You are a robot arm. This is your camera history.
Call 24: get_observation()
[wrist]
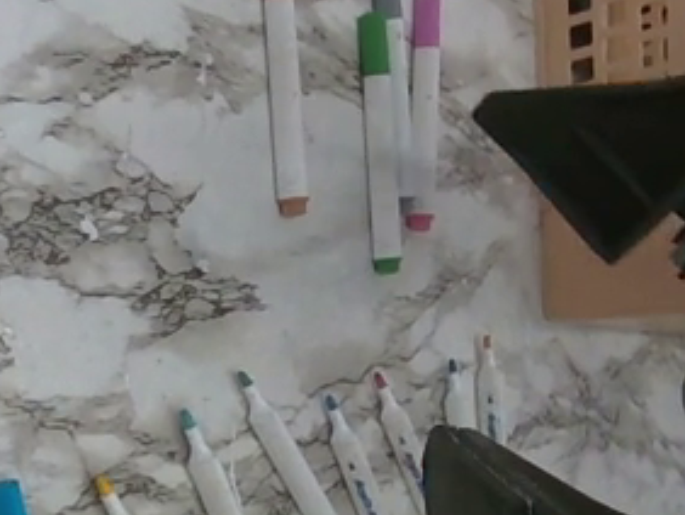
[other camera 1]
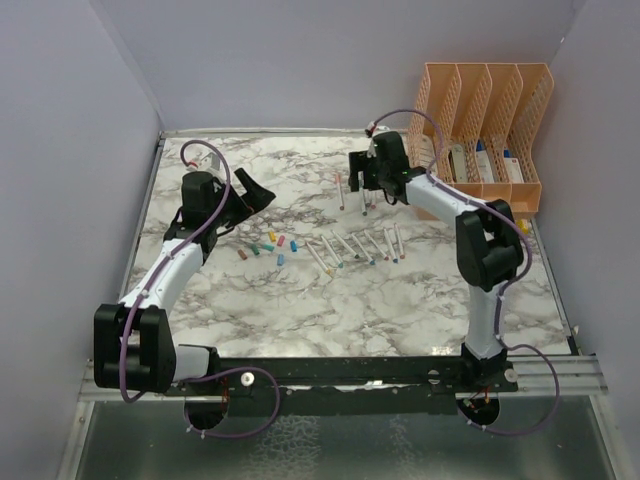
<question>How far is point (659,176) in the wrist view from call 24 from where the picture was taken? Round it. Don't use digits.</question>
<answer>thirty-four centimetres</answer>
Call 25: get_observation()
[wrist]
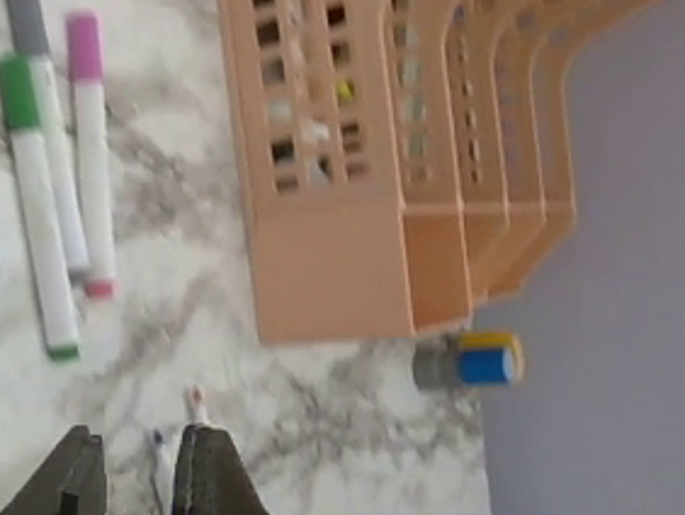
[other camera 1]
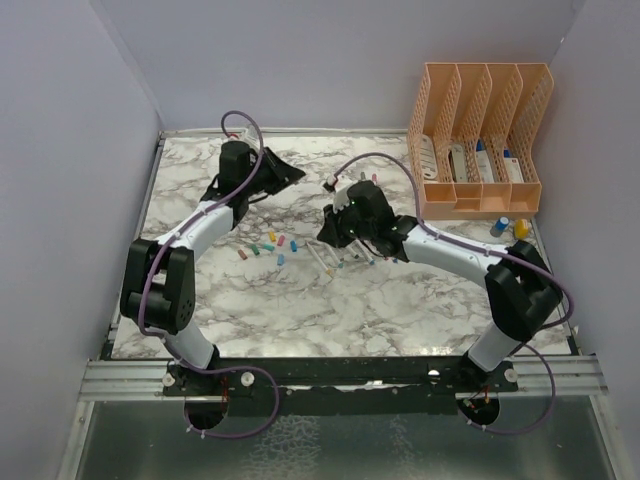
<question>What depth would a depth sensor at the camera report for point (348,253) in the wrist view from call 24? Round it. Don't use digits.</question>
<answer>forty-four centimetres</answer>
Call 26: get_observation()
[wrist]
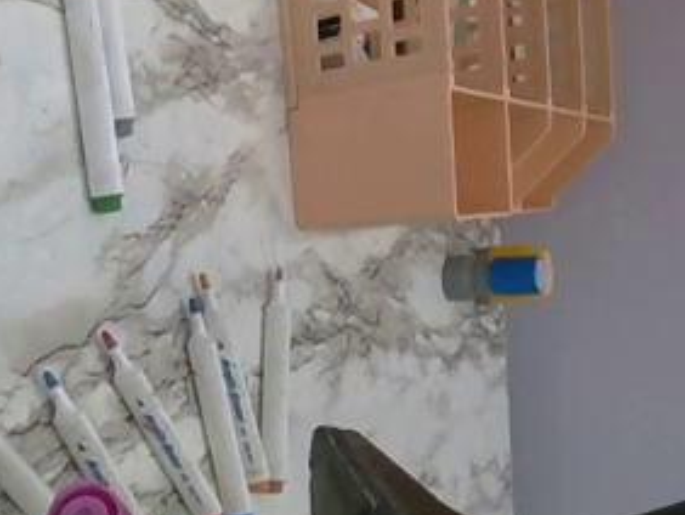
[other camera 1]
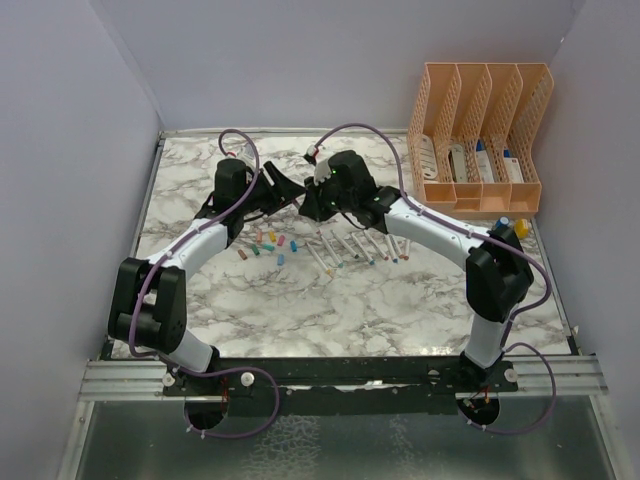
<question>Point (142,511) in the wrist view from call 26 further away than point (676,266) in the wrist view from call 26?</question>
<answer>no</answer>
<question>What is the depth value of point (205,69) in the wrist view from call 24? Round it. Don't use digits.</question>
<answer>thirty-nine centimetres</answer>
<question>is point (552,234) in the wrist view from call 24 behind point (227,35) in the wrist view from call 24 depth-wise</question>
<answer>yes</answer>
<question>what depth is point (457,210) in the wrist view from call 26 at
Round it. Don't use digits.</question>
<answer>fifty-one centimetres</answer>
